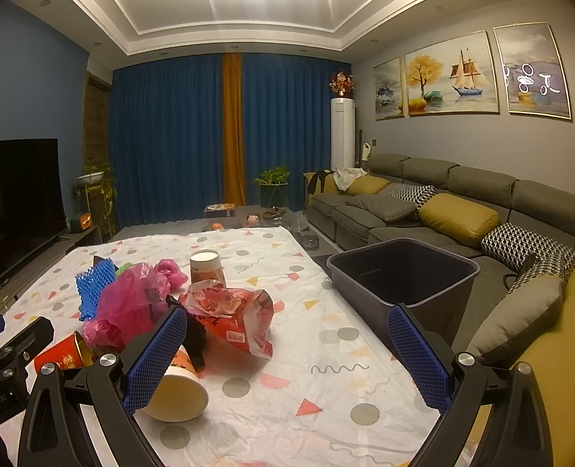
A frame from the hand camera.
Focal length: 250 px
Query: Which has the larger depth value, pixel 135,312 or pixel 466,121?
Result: pixel 466,121
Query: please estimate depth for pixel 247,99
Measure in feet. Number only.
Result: 10.0
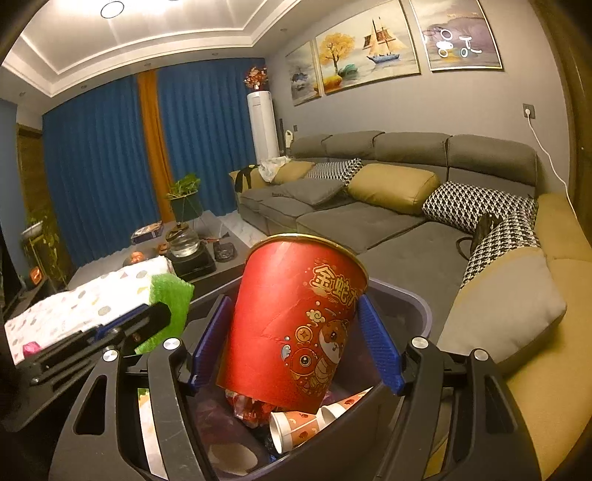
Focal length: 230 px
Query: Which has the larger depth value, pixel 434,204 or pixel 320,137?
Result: pixel 320,137
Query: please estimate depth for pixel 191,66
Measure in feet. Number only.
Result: 7.6
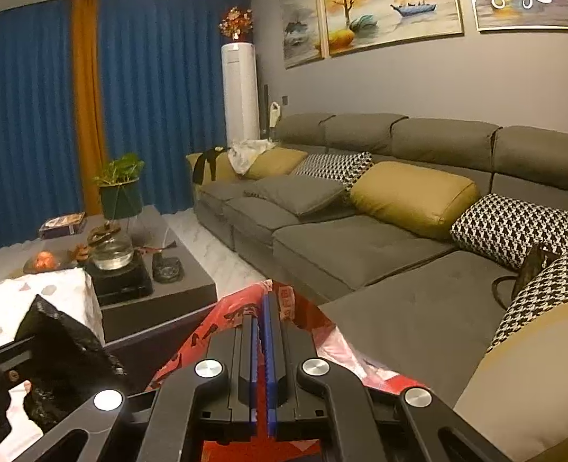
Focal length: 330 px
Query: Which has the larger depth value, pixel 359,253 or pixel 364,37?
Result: pixel 364,37
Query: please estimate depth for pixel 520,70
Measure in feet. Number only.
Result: 3.7
